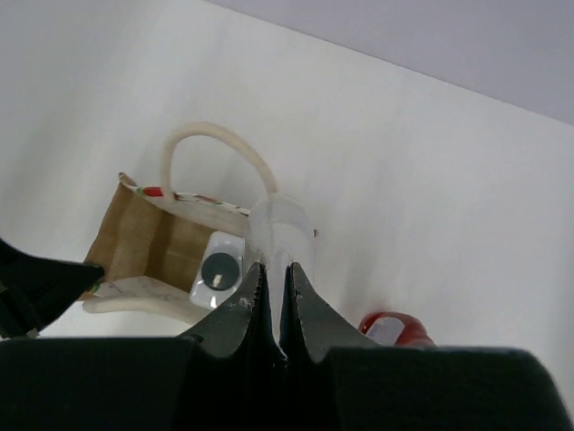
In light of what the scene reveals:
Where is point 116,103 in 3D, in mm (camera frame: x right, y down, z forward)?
(-261, -171, 541)

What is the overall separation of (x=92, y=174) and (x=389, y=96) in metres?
0.467

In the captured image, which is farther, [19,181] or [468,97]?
[468,97]

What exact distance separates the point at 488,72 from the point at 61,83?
645 mm

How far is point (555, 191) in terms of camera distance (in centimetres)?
54.4

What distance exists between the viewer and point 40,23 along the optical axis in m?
0.561

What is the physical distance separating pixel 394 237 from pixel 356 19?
31.8 cm

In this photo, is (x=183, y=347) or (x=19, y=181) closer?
(x=183, y=347)

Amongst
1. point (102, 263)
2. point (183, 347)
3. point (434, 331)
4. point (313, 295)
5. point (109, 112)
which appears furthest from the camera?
point (109, 112)

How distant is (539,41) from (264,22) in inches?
15.33

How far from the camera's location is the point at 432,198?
0.533 meters

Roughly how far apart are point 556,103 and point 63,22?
2.548 feet

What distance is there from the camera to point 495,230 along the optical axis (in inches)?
20.79

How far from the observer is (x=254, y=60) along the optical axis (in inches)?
22.21

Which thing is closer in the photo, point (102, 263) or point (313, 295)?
point (313, 295)

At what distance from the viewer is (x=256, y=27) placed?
575 millimetres

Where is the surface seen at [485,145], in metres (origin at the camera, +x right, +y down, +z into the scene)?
(0.311, -0.109, 0.553)

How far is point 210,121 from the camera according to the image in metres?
0.541

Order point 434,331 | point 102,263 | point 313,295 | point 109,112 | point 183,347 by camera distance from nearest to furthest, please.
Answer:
1. point 183,347
2. point 313,295
3. point 102,263
4. point 434,331
5. point 109,112

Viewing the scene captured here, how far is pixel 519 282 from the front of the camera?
51.4 cm

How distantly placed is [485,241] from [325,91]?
333mm

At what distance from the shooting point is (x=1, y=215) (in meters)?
0.501

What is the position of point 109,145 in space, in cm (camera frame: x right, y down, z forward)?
(-26.5, -10.4, 52.7)
